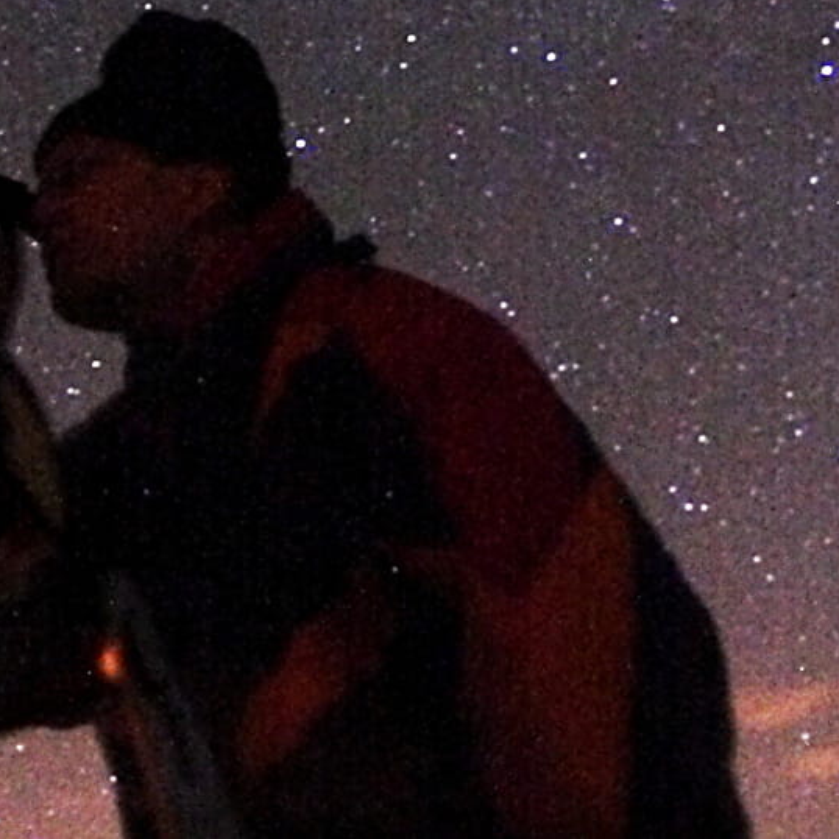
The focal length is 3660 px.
Work out how far the dark jacket is from the camera's viewpoint.
=> It's about 8.9 ft away.
